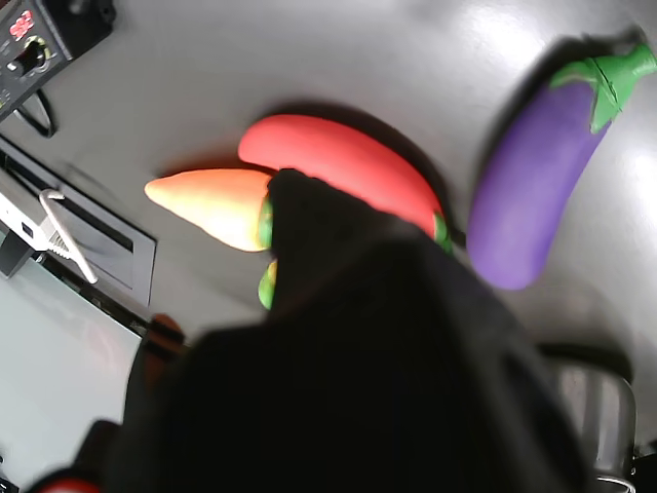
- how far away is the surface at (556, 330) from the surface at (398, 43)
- 21.7 cm.
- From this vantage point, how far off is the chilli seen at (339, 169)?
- 20.3 cm.
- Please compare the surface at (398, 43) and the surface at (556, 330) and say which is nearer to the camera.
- The surface at (398, 43).
